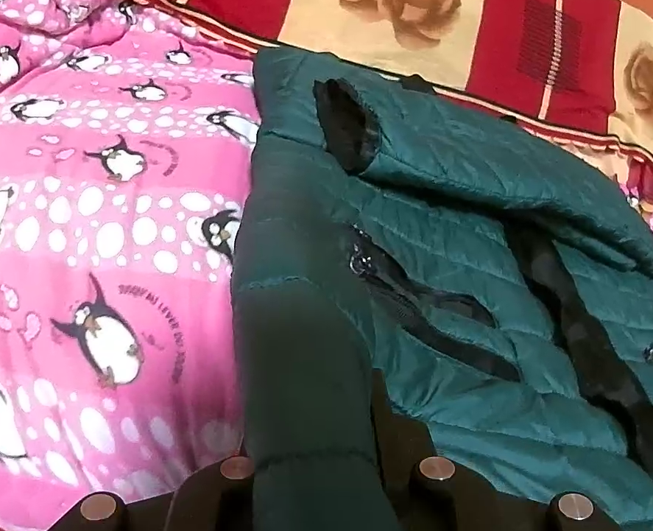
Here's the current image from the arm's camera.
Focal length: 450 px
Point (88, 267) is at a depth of 9.2 inches.
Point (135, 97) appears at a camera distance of 15.2 inches.
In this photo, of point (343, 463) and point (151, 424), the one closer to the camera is point (343, 463).
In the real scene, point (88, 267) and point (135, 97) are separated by 8.9 inches, point to point.
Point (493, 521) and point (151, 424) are 7.4 inches apart.
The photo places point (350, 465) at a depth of 3.0 inches.
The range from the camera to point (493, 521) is 2.5 inches.
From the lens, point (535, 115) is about 24.4 inches away.
